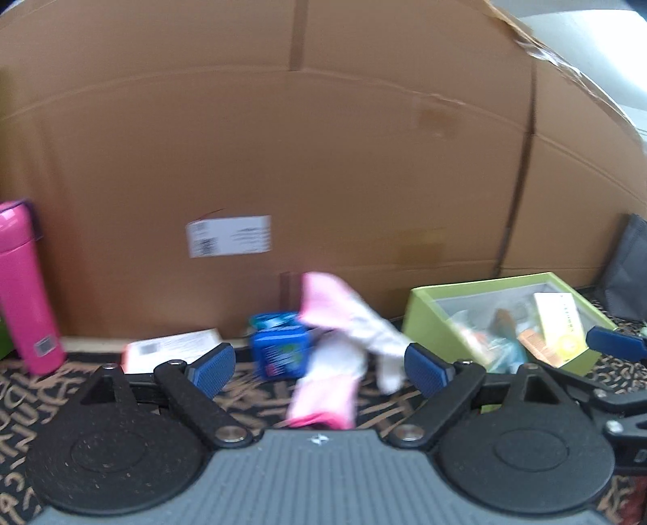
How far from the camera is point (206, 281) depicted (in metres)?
0.311

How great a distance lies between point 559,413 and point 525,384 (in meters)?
0.022

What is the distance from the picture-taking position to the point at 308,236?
0.311 meters

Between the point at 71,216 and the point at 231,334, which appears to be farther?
the point at 231,334

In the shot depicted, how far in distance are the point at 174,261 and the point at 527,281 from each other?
0.445 metres

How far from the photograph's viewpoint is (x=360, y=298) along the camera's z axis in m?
0.362

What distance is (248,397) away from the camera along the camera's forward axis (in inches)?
10.86

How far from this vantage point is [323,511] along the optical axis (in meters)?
0.037

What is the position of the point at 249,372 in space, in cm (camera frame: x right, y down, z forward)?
(-7.7, 10.8, 30.7)

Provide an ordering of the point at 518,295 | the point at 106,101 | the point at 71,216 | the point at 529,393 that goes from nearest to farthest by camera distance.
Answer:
the point at 529,393
the point at 106,101
the point at 71,216
the point at 518,295

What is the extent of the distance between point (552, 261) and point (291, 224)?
457 millimetres

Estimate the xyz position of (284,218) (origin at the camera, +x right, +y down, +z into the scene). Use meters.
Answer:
(-0.035, -0.056, 0.297)

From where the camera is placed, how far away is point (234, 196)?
0.276 meters

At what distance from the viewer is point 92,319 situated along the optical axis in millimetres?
300

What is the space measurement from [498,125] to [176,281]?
424 millimetres

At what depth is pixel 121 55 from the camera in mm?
181

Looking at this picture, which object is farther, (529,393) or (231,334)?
(231,334)

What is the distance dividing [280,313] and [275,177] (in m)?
0.144

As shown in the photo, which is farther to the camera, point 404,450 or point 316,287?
point 316,287

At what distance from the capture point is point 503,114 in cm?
28.0

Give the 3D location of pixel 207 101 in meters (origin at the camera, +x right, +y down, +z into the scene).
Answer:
(-0.103, -0.159, 0.227)

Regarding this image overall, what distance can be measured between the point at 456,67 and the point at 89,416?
389 mm

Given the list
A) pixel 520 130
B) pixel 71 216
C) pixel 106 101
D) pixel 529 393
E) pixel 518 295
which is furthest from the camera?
pixel 518 295
